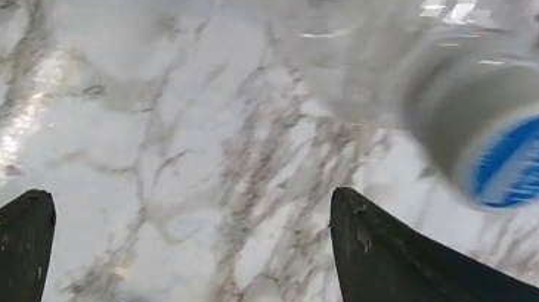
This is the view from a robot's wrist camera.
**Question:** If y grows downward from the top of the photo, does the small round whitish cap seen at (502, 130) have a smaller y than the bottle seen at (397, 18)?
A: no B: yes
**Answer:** A

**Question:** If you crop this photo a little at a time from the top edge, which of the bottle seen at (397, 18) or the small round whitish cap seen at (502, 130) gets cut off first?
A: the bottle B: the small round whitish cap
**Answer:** A

